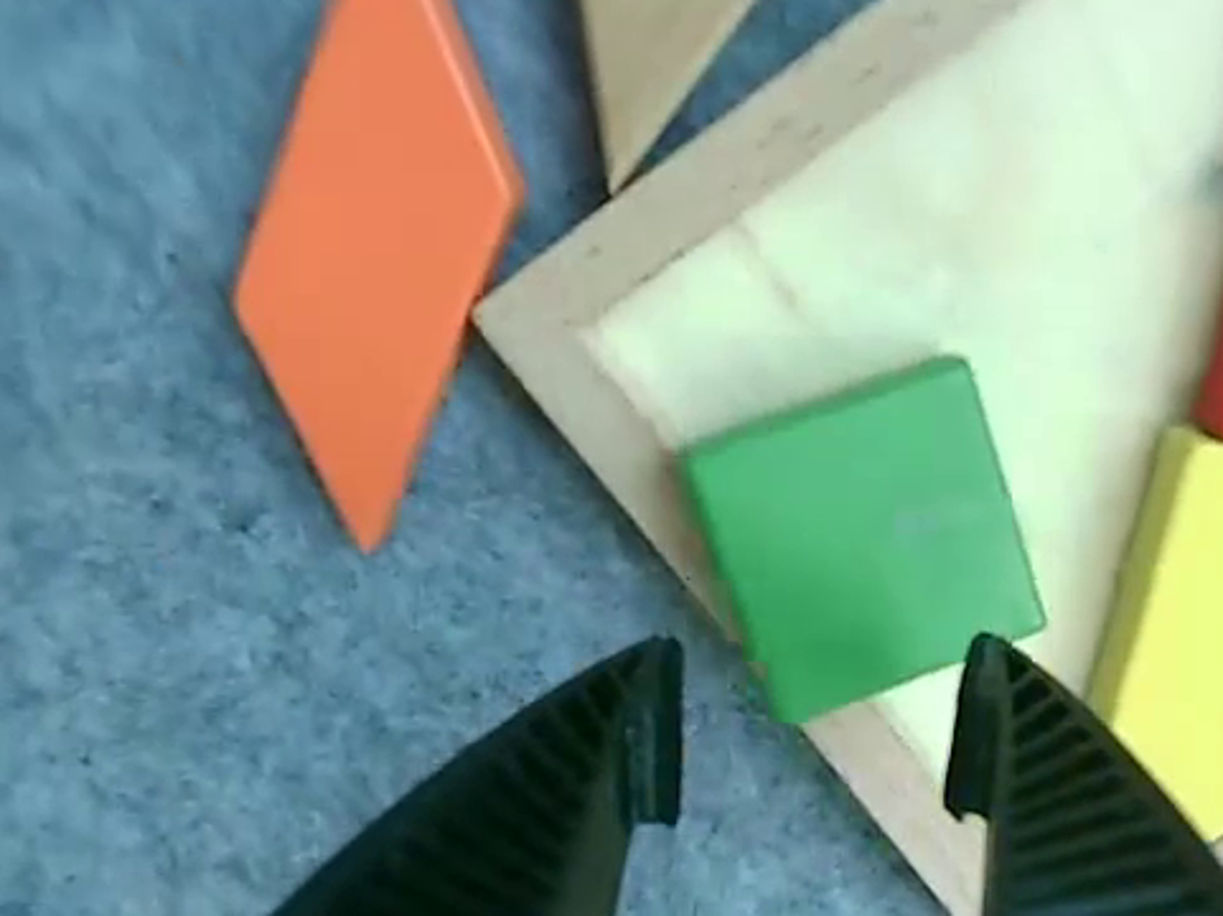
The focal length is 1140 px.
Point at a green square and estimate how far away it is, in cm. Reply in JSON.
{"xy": [865, 533], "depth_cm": 13.1}
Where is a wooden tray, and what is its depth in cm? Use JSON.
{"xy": [807, 115], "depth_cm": 12.3}
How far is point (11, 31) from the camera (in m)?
0.13
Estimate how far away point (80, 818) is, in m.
0.16
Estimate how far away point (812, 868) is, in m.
0.16
